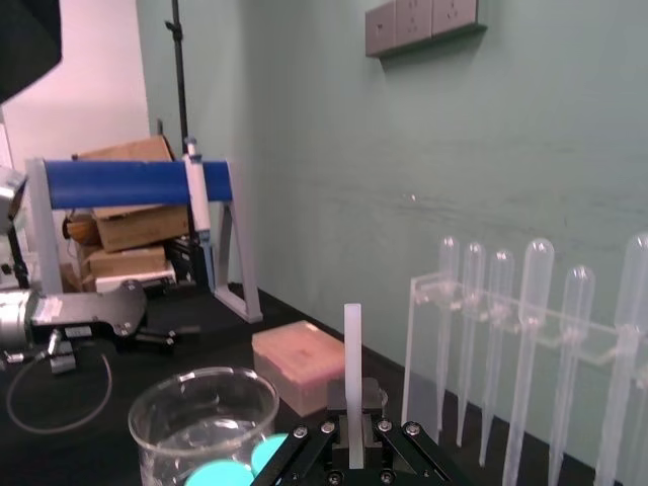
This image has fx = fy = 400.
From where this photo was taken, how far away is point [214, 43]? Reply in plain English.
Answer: Along the camera's viewing axis, point [214, 43] is 1.48 meters out.
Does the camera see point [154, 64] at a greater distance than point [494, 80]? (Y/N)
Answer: Y
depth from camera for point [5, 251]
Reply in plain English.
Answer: Point [5, 251] is at a depth of 1.27 meters.
